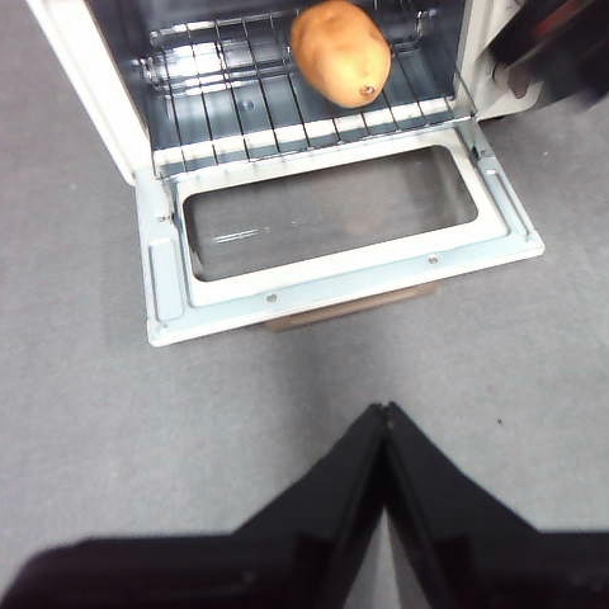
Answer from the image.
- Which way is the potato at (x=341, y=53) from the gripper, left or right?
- From what I can see, left.
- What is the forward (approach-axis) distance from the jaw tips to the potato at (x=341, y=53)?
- Still 13.4 in.
